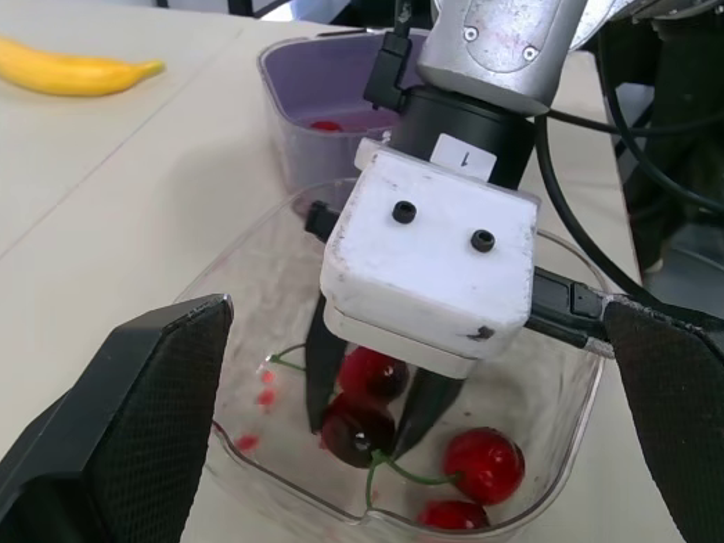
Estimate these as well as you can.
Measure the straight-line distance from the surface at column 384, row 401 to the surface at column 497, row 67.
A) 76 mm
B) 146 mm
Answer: B)
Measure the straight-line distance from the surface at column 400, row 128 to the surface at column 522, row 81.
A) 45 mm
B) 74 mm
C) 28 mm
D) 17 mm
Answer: A)
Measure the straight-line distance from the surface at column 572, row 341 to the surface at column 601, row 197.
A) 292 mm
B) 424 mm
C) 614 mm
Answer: A)
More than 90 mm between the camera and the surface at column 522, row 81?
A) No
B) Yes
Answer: B)
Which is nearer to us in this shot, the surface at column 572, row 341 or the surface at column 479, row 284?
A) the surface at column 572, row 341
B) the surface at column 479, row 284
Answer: B)
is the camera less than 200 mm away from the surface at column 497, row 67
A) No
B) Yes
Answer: B)
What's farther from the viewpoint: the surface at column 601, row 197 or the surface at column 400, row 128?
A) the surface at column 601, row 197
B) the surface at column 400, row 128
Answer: A)
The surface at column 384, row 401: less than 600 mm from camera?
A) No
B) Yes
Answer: B)
